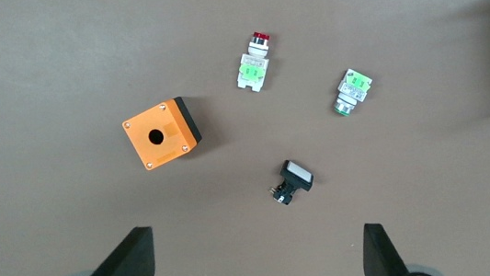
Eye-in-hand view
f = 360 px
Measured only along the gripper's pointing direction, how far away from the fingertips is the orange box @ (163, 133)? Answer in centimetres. 32.5
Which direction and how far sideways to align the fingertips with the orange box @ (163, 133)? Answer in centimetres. left 15.6
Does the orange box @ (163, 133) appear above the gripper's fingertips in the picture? yes
